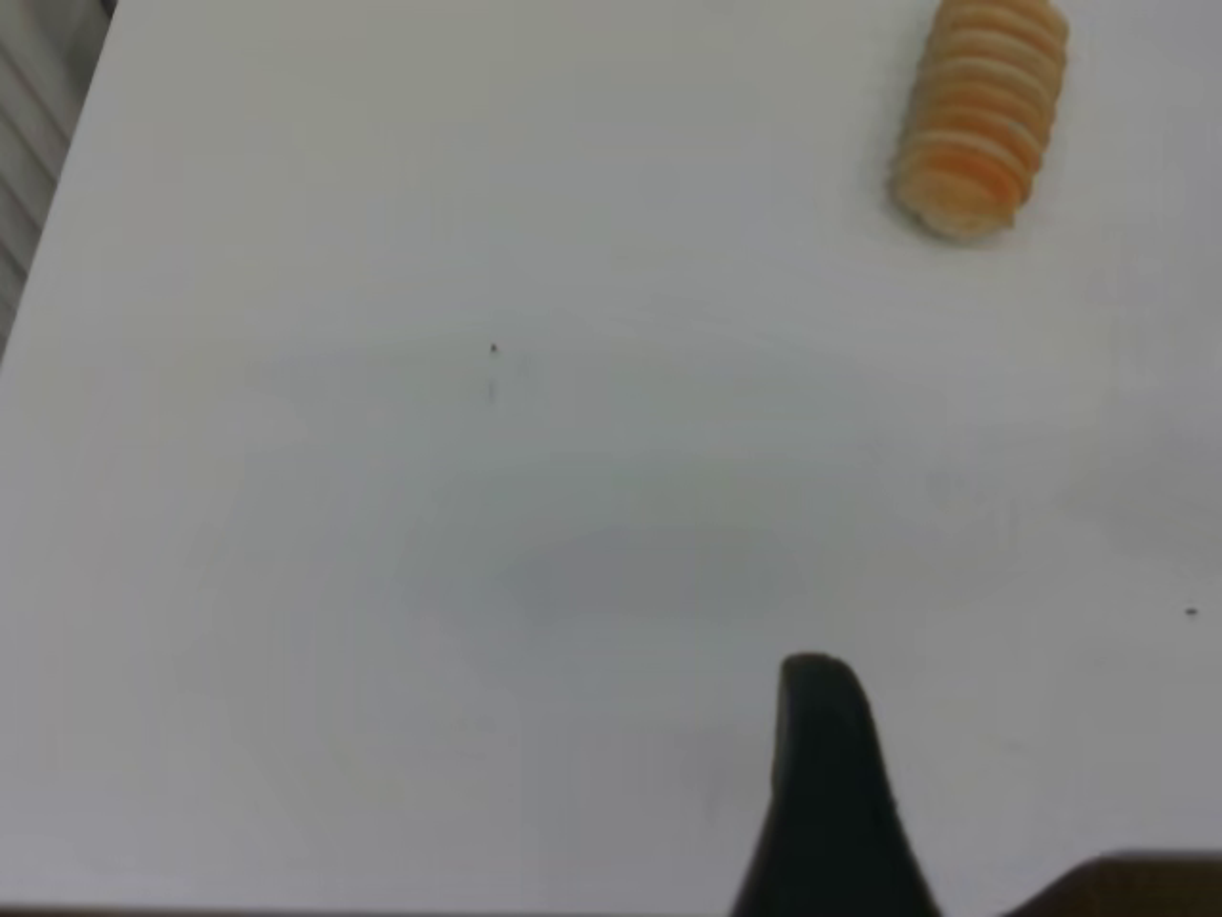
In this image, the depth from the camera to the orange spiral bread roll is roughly 51 cm.
